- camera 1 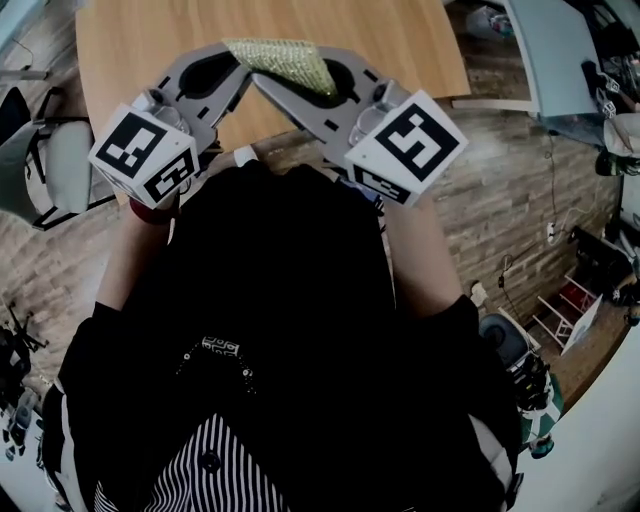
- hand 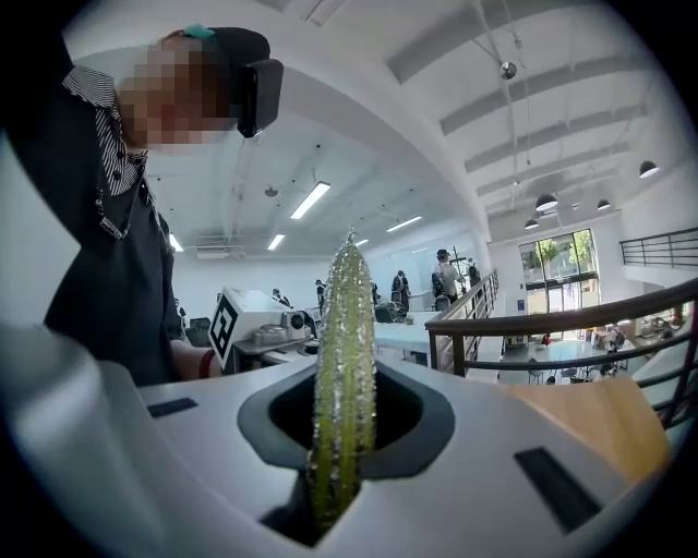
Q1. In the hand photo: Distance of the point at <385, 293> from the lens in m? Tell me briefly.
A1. Roughly 6.22 m from the viewpoint.

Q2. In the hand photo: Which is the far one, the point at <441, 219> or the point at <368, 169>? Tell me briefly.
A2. The point at <441, 219> is more distant.

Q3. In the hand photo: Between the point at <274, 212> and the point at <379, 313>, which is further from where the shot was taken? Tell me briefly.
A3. The point at <274, 212>, I'd say.

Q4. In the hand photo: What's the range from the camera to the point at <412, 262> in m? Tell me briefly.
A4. The camera is 5.59 m from the point at <412, 262>.

